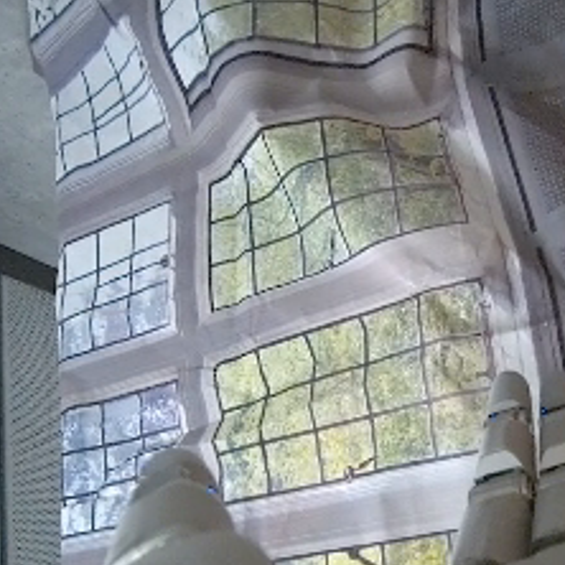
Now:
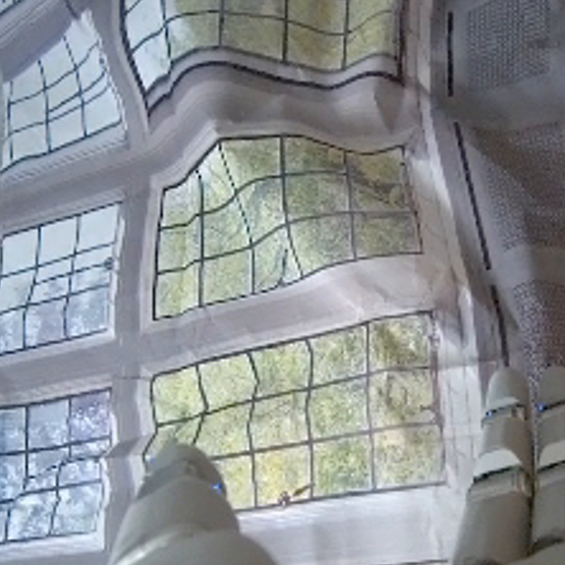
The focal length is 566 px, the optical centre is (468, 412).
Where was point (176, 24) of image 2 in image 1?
[211, 19]
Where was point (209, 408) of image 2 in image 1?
[272, 391]
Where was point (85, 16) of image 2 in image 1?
[122, 22]
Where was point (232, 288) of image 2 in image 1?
[284, 274]
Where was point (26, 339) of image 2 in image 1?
[95, 340]
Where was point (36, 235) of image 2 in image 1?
[95, 240]
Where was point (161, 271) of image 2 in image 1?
[214, 263]
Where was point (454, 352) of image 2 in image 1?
[505, 317]
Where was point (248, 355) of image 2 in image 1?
[304, 337]
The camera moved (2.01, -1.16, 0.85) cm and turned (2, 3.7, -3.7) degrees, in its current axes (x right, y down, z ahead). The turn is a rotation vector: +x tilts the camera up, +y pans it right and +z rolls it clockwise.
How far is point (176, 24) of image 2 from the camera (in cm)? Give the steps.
Same point in image 1: (211, 19)
Lens distortion: small, but non-square pixels can throw off triangulation
Depth ≈ 67.1 cm
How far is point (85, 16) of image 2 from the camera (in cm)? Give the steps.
Same point in image 1: (122, 22)
Lens distortion: small, but non-square pixels can throw off triangulation
Depth ≈ 76.8 cm
